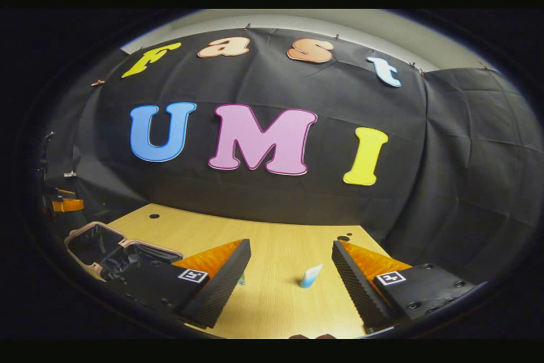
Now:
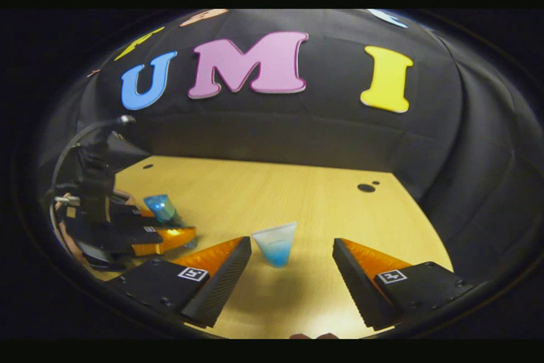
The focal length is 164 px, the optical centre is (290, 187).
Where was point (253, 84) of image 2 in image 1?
[268, 166]
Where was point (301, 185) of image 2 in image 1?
[300, 243]
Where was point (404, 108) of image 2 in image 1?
[372, 182]
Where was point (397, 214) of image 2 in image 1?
hidden
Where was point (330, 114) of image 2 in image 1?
[320, 191]
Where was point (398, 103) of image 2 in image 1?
[368, 179]
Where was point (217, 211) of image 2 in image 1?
[251, 265]
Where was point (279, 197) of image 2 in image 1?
[289, 253]
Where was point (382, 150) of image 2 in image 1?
[353, 212]
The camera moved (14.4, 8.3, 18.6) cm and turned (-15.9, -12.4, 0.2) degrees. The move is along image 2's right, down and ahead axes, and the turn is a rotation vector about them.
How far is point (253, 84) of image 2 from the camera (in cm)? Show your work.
Same point in image 1: (268, 166)
Lens distortion: too large to triangulate
Depth ≈ 37.5 cm
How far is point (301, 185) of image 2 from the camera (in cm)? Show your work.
Same point in image 1: (300, 243)
Lens distortion: too large to triangulate
Depth ≈ 43.8 cm
